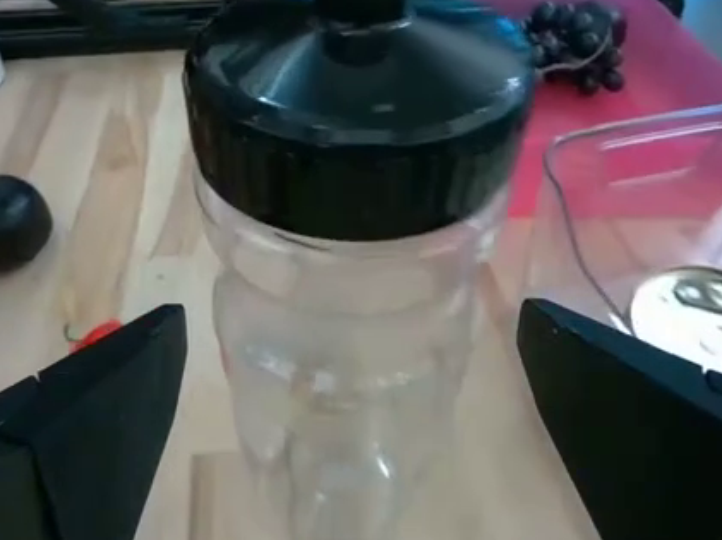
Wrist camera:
From the wrist camera's view, which side of the tin can @ (710, 316) faces away from the gripper: right or left?
right
After a horizontal flip of this frame, like a selfie preview, where would the tin can @ (710, 316) appear: left or right?
left
